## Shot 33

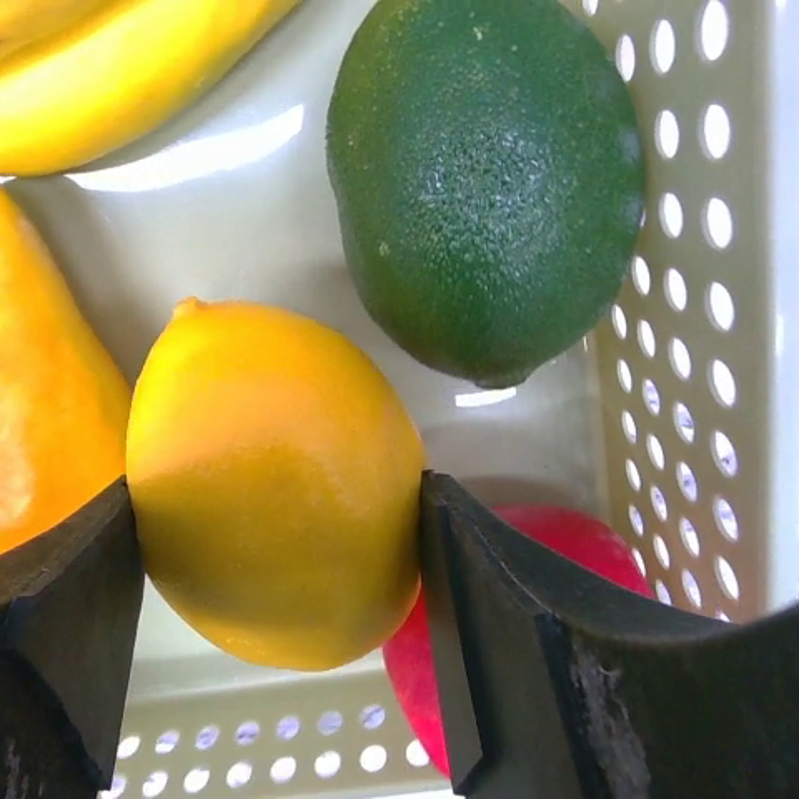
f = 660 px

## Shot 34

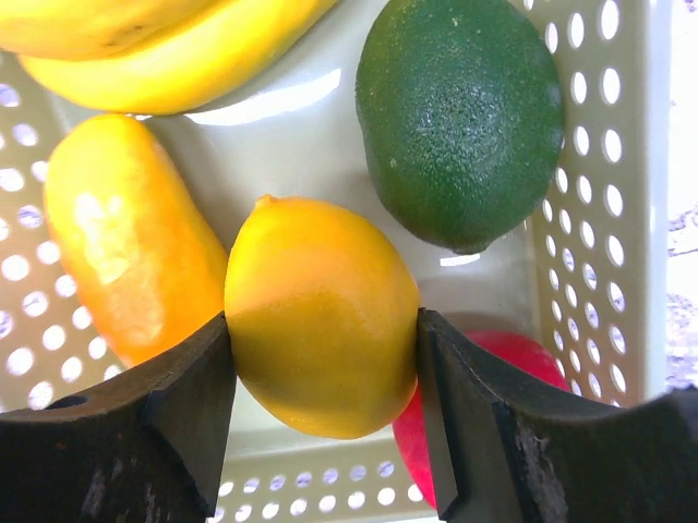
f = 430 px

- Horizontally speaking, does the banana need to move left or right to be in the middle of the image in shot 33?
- right
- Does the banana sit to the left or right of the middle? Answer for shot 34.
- left
